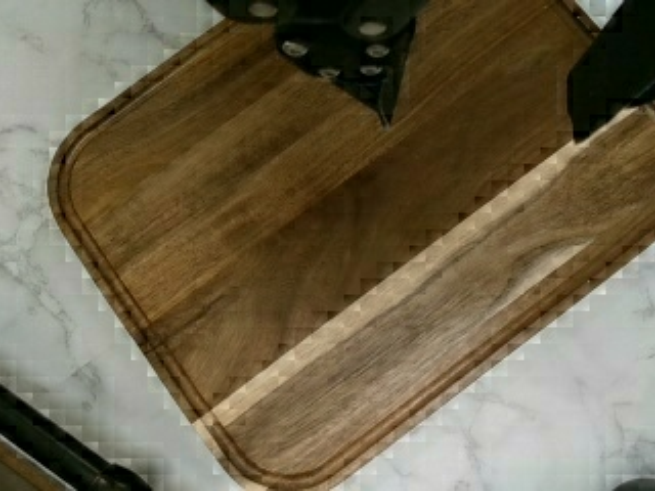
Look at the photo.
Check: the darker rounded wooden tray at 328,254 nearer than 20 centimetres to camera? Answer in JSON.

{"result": false}

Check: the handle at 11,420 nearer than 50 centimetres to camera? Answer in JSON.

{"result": true}

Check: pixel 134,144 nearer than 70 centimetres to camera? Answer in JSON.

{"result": true}

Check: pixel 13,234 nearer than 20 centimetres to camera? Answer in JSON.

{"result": false}

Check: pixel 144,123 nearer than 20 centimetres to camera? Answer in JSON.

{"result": false}

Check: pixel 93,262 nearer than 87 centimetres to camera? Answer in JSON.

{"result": true}

